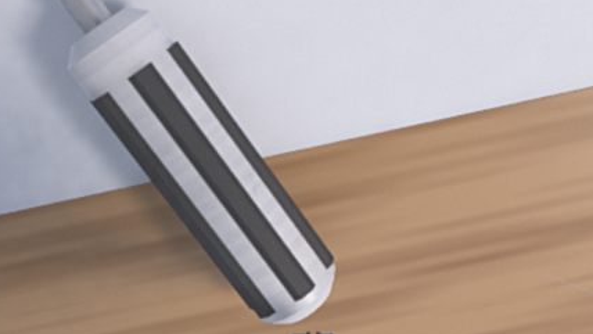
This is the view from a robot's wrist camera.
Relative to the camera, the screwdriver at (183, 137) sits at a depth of 0.147 m.
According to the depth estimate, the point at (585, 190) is 0.169 m from the camera.
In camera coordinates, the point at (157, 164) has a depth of 0.149 m.
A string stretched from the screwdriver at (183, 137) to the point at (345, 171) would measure 0.038 m.
